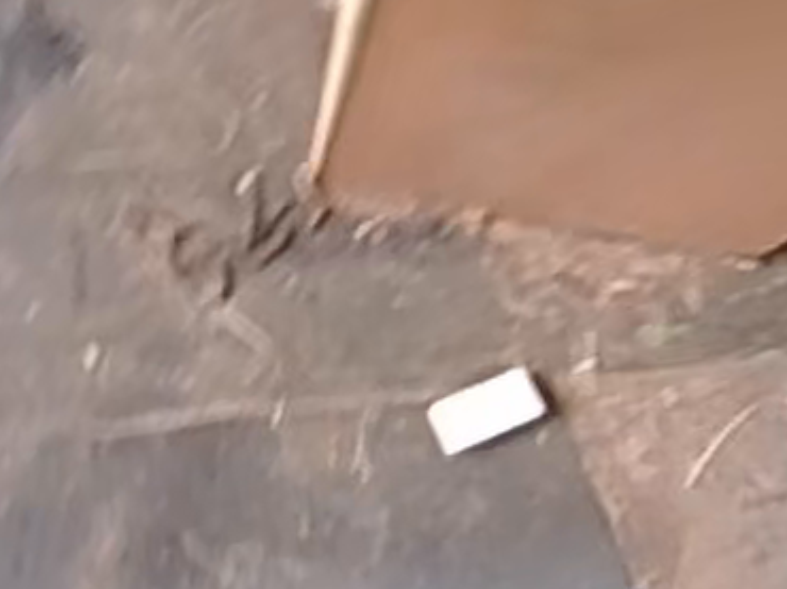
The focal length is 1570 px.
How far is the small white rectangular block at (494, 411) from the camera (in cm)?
128.5
